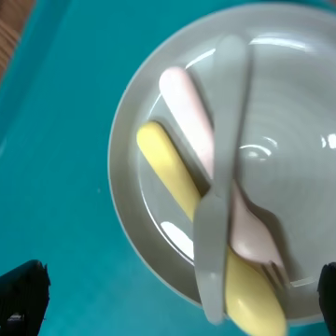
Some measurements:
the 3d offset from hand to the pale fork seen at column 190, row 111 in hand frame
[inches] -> right: 0.2, up: 0.9, forward: 4.7
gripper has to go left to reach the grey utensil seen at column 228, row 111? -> no
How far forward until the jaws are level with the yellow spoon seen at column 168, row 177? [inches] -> 4.2
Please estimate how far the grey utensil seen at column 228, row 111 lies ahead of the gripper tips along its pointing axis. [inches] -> 4.5
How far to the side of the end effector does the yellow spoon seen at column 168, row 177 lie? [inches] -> left: 0.4
